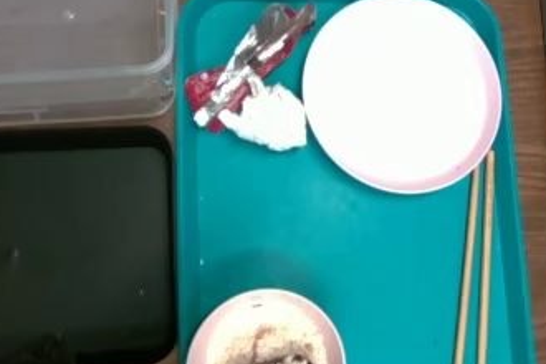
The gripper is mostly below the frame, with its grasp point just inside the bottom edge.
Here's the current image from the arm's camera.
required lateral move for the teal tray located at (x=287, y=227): left
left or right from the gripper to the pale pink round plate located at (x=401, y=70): right
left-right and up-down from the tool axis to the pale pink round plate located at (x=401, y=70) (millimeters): right by 63, then down by 64
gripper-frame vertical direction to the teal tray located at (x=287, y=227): down
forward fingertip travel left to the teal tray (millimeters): 331
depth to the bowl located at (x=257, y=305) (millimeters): 424
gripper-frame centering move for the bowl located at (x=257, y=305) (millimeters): left by 60, then down by 209
